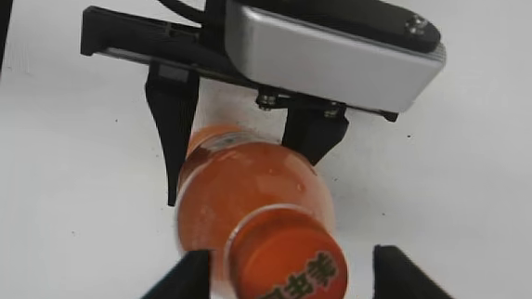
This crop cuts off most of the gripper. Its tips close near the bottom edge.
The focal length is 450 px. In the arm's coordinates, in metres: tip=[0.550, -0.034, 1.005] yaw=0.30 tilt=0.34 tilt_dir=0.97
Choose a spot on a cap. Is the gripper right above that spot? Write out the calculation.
Cap: at (288, 280)
Where the gripper would land: (294, 284)
Error right in the image ≈ -0.004 m
Error up in the image ≈ 0.005 m
Image right, in the arm's axes = (cos(yaw), sin(yaw)) = (cos(0.30), sin(0.30)) = (0.955, 0.296)
Image up, in the arm's axes = (-sin(yaw), cos(yaw)) = (-0.296, 0.955)
Move = error right × image right + error up × image up = -0.004 × (0.955, 0.296) + 0.005 × (-0.296, 0.955) = (-0.005, 0.004) m
Goal = tip + move = (0.550, -0.034) + (-0.005, 0.004) = (0.545, -0.030) m
Distance to move = √((-0.005)² + 0.004²) = 0.006 m
Lined up (within 0.02 m)? 0.006 < 0.02, so yes
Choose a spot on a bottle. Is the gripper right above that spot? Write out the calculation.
Bottle: at (252, 192)
Where the gripper would land: (294, 284)
Error right in the image ≈ -0.006 m
Error up in the image ≈ 0.021 m
Image right, in the arm's axes = (cos(yaw), sin(yaw)) = (cos(0.30), sin(0.30)) = (0.955, 0.296)
Image up, in the arm's axes = (-sin(yaw), cos(yaw)) = (-0.296, 0.955)
Move = error right × image right + error up × image up = -0.006 × (0.955, 0.296) + 0.021 × (-0.296, 0.955) = (-0.012, 0.018) m
Goal = tip + move = (0.550, -0.034) + (-0.012, 0.018) = (0.538, -0.016) m
Distance to move = √((-0.012)² + 0.018²) = 0.022 m
Lined up (within 0.02 m)? 0.022 ≥ 0.02, so no
